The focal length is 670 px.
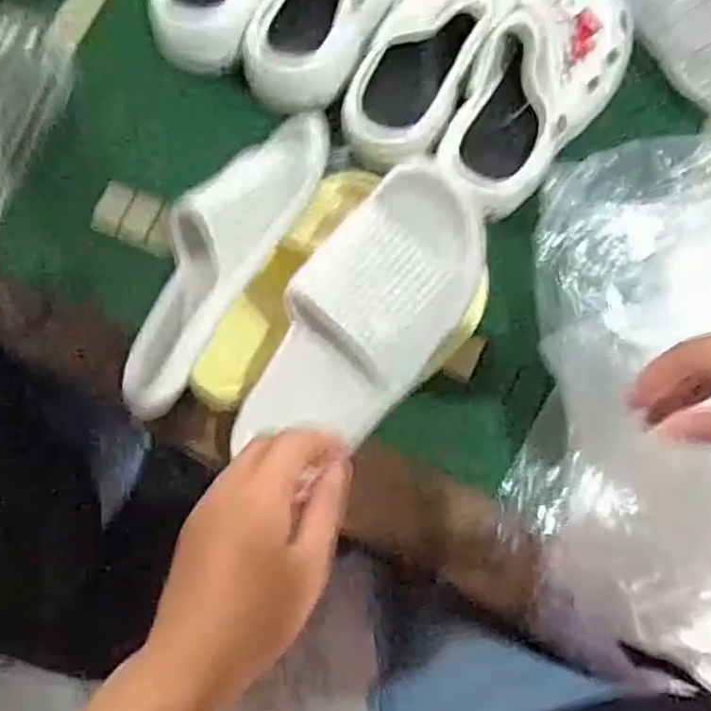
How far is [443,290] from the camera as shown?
511 mm

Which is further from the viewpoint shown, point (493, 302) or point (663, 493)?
point (493, 302)

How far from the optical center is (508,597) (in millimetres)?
564

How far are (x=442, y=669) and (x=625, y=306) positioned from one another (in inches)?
12.84

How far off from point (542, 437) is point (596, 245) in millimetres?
164

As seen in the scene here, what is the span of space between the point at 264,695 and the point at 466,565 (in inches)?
26.86

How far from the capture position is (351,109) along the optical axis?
602mm

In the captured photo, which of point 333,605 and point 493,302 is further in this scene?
point 333,605

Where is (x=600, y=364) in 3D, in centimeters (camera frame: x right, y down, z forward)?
(19.3, 0.7, 53.4)

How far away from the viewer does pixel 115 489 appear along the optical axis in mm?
730

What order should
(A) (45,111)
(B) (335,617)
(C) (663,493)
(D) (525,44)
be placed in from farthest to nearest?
1. (B) (335,617)
2. (A) (45,111)
3. (D) (525,44)
4. (C) (663,493)

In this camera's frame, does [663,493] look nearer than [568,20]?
Yes

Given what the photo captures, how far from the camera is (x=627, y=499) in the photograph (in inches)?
20.24

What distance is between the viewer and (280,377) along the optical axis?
1.809 feet

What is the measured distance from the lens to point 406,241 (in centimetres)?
49.9

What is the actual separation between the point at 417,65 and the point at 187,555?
1.521 ft

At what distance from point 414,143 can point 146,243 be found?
0.271 meters

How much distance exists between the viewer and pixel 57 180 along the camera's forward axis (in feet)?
2.115

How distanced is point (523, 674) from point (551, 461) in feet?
0.553

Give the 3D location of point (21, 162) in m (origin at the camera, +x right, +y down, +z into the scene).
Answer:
(-0.317, -0.182, 0.639)

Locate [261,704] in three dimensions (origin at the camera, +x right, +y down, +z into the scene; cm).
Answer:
(-15.4, 56.9, 109.5)

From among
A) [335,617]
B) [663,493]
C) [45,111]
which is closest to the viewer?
[663,493]

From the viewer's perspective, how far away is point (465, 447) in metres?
0.598
